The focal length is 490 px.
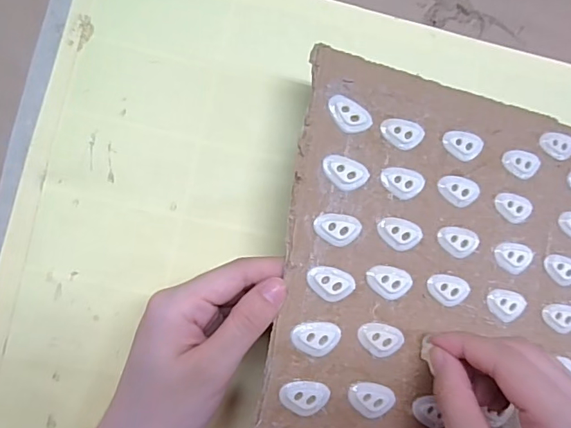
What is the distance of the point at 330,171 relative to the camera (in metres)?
0.260

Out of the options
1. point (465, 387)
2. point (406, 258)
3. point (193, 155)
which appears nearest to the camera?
point (465, 387)

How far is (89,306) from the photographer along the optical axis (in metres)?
0.282

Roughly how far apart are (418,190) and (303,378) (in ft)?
0.392

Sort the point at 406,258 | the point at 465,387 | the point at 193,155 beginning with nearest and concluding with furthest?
the point at 465,387 < the point at 406,258 < the point at 193,155

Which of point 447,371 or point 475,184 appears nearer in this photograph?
point 447,371

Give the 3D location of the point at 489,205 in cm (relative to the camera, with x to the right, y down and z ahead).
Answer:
(11.9, -0.5, 28.4)

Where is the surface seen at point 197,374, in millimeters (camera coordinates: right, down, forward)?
(-41, 75, 226)

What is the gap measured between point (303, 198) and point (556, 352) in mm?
180

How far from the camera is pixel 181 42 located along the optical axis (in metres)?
0.303

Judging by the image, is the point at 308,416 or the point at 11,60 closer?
the point at 308,416

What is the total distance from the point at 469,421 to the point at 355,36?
0.232 meters

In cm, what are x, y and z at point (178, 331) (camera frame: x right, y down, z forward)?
(-5.1, 5.6, 23.3)

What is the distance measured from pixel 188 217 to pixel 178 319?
7.6 cm

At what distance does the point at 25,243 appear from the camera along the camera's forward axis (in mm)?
281

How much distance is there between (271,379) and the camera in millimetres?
245

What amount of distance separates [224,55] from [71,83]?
9.4 cm

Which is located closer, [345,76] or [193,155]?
[345,76]

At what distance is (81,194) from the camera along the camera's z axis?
288mm

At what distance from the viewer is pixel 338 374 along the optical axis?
25.5 centimetres

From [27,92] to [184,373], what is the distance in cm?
19.1

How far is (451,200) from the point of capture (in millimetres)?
277

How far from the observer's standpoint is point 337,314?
0.842 feet
